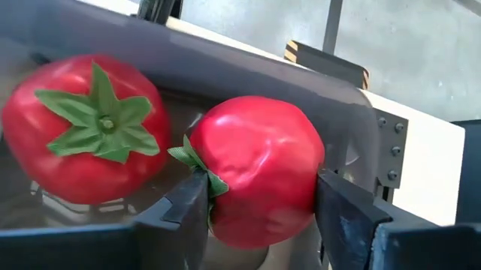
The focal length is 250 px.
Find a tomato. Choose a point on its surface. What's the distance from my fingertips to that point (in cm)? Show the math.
Where the fingertips would meet: pixel (269, 178), depth: about 10.9 cm
Tomato: pixel (256, 146), depth: about 9.4 cm
Ahead = object depth - fingertip depth = 9.4 - 10.9 = -1.5 cm
Right of the fingertips: about -0.6 cm
Down from the fingertips: about -1.5 cm
Straight-line distance = sqrt(ahead^2 + right^2 + down^2) = sqrt((-1.5)^2 + (-0.6)^2 + (-1.5)^2) = 2.2 cm
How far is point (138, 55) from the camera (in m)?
0.15
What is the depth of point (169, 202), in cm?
6.9
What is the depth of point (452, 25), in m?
1.55
